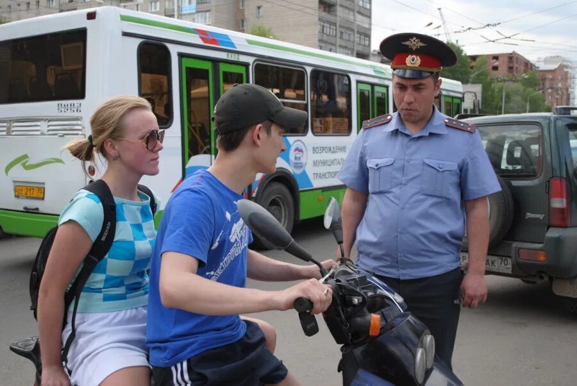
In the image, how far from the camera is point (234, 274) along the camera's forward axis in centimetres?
191

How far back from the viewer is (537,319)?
5609 millimetres

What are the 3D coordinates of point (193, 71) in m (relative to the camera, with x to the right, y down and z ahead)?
(-1.24, -1.58, 7.74)

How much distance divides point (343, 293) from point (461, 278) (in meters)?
1.29

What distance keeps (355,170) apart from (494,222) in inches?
98.5

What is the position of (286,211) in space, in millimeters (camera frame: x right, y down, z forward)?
(-35, 283, 9180)

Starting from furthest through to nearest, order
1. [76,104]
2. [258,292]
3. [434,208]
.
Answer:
[76,104], [434,208], [258,292]

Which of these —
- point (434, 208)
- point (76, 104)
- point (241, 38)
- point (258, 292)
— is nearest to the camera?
point (258, 292)

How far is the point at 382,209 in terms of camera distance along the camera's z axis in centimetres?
286

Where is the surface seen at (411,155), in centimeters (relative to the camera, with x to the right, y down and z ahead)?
(59, -18, 283)

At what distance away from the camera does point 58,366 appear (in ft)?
6.62

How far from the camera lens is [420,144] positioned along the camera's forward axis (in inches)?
112

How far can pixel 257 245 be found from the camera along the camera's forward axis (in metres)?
8.77

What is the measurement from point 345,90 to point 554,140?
5838 mm

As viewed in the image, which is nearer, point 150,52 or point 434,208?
point 434,208

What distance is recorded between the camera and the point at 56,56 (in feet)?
23.6

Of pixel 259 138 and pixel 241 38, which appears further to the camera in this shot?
pixel 241 38

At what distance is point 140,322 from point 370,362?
0.84 meters

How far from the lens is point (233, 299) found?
5.17 feet

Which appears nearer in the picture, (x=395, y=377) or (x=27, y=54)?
(x=395, y=377)

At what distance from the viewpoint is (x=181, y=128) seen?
24.9 feet

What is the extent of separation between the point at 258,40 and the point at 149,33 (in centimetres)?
213

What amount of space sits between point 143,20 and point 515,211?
185 inches
